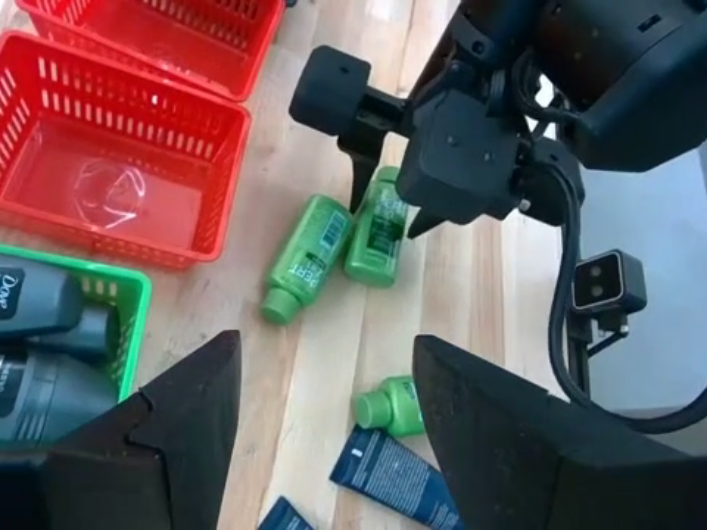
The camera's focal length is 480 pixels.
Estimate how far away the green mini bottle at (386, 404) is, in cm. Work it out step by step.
Actual size ≈ 3.2 cm
Edge pixels: (382, 383), (392, 434)
Size in pixels = √((392 − 382)² + (434 − 383)²) = 52 px
Distance = focal length × actual size ÷ size in pixels = 480 × 3.2 ÷ 52 = 29.5 cm
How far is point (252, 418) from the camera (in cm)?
29.6
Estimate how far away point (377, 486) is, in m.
0.29
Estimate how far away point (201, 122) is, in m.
0.32
